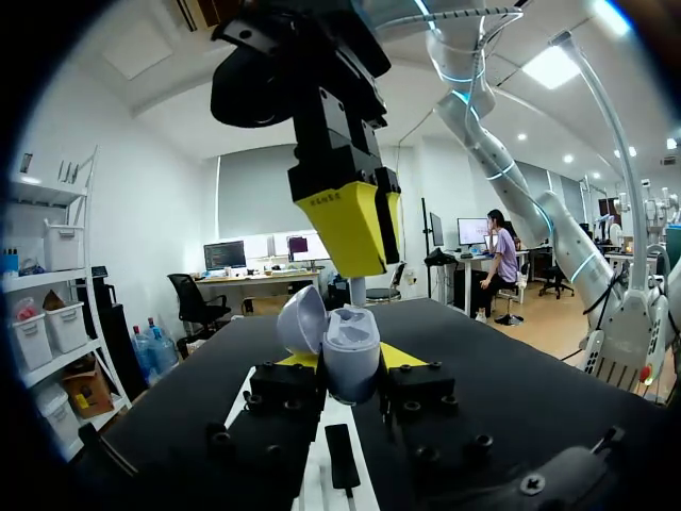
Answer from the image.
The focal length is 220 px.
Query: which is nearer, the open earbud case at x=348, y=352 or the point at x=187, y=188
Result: the open earbud case at x=348, y=352
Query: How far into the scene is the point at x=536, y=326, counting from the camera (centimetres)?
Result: 157.1 cm
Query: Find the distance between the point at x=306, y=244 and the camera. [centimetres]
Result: 256.1 cm
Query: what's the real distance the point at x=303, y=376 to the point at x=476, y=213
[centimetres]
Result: 353.4 cm
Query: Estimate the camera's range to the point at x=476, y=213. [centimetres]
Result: 295.9 cm
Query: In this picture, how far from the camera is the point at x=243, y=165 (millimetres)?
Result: 2707 mm
